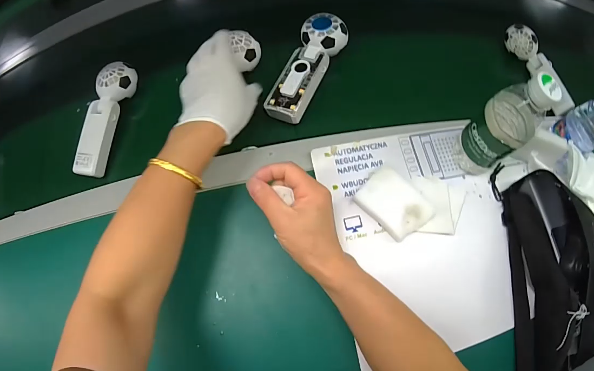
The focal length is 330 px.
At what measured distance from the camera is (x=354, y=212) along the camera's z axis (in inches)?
15.14

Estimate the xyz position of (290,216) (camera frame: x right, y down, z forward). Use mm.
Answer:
(-6, 29, 313)

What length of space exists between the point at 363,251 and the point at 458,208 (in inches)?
5.42

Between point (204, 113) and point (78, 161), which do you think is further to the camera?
point (78, 161)

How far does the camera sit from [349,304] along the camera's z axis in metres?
0.306

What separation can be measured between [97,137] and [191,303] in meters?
0.254

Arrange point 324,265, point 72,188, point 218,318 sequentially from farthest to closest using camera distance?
point 72,188 > point 218,318 > point 324,265

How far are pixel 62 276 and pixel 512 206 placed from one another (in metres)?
0.620

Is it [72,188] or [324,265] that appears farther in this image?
[72,188]

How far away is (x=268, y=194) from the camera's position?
32.1 cm

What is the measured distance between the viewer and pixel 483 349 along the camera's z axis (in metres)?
0.334

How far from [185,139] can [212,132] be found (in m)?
0.027

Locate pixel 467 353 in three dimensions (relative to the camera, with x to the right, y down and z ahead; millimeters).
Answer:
(219, 200, 336)

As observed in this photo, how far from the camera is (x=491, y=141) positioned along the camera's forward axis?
32.3 centimetres

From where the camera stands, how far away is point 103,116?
39.2 cm

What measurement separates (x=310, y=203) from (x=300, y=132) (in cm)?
13.7

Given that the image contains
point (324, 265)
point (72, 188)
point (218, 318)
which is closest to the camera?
point (324, 265)

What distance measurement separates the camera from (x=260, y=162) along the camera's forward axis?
40.1cm

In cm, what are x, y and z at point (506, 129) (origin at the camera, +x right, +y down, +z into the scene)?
(24.1, -7.3, 32.4)

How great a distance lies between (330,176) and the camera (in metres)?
0.394

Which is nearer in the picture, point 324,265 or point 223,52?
point 324,265

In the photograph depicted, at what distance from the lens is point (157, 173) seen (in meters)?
0.282

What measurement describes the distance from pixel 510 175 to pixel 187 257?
1.456 ft
